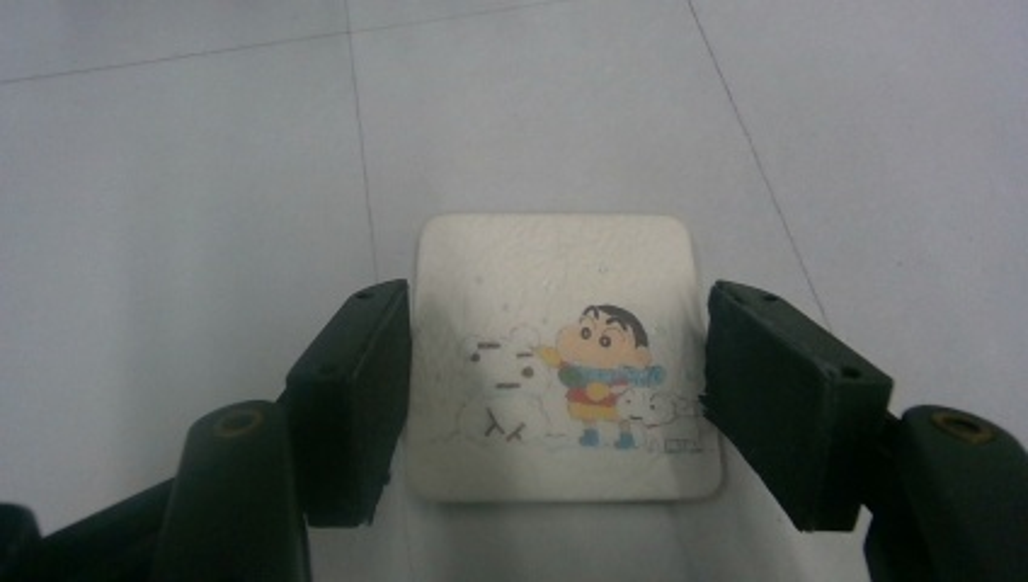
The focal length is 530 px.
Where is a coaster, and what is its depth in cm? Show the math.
Position in the image: (554, 418)
Edges: (413, 358), (701, 358)
Apparent size = 701 - 413 = 288 px
Actual size ~ 4.8 cm
Depth = focal length * actual size / apparent size = 530 * 4.8 / 288 = 8.8 cm
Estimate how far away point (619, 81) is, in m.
0.13
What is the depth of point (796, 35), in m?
0.14
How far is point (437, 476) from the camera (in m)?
0.08
